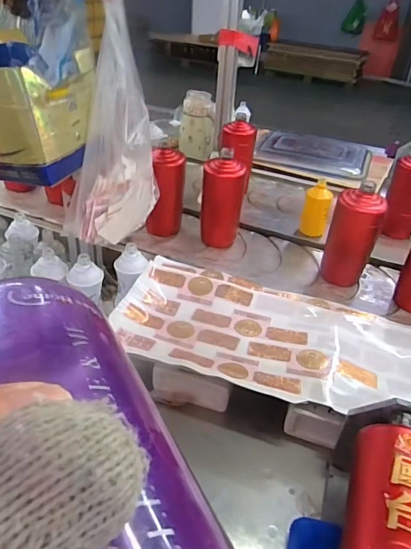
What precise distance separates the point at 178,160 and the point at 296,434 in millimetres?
530

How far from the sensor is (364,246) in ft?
2.454

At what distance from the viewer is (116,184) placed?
0.611 meters

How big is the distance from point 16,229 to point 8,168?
0.249 m

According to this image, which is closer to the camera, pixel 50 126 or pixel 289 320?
pixel 50 126

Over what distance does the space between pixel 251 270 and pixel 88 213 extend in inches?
13.85

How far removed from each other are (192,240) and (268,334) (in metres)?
0.329

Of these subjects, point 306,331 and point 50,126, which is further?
point 306,331

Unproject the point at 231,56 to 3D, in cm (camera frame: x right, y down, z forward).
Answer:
(6.8, -57.2, 110.3)

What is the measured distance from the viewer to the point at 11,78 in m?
0.448

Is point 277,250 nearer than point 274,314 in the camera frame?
No

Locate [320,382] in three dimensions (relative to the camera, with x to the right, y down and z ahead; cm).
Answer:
(15.2, 14.2, 57.8)

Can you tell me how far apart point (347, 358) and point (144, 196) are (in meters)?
0.381

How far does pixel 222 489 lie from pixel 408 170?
0.725 metres

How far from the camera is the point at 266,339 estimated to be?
63.4 centimetres

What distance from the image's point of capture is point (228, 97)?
3.833 ft

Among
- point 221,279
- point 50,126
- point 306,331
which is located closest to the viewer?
point 50,126

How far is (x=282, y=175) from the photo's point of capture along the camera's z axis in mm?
1195

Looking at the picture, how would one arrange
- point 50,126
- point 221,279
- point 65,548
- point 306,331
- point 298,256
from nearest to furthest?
point 65,548, point 50,126, point 306,331, point 221,279, point 298,256

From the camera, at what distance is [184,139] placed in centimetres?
129.6

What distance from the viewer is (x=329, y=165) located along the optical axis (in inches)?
46.72

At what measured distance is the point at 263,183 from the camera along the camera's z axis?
1.146 m

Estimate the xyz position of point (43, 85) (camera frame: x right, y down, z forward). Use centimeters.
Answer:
(-18.0, -21.0, 46.7)
